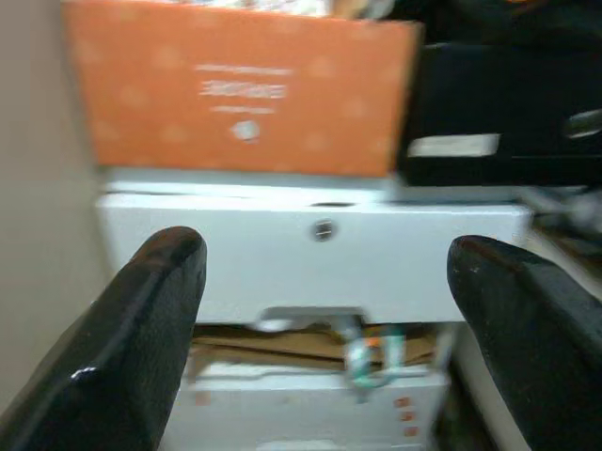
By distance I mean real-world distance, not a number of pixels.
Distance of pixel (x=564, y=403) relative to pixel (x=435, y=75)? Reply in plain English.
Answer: It comes to 294mm.
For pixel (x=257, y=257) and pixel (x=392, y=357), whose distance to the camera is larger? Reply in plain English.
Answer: Pixel (x=392, y=357) is further away.
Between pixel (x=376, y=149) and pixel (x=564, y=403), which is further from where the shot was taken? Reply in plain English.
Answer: I think pixel (x=376, y=149).
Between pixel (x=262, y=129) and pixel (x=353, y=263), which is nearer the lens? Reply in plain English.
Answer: Pixel (x=262, y=129) is nearer the lens.
